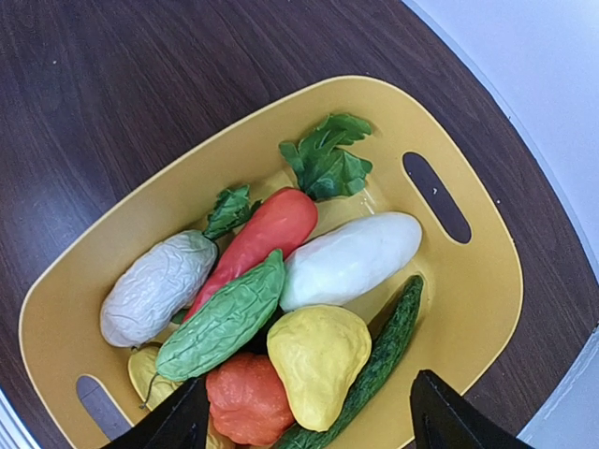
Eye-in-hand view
Query: Ranked by vertical place in the image, with rank 1 nearest the top edge, which of the white radish at column 340, row 266 or the yellow toy vegetable at column 319, row 345 has the higher-numbered rank?
Result: The yellow toy vegetable.
Query: A horizontal scan of the image sees the dark cucumber at column 389, row 346 before the green bumpy gourd at column 244, row 304. At which edge, left or right, does the scan finish?
Result: Left.
Query: To give the white radish at column 340, row 266 more sideways clearance from the green bumpy gourd at column 244, row 304, which way should the white radish at column 340, row 266 be slid in the image, right or left?
Result: Right.
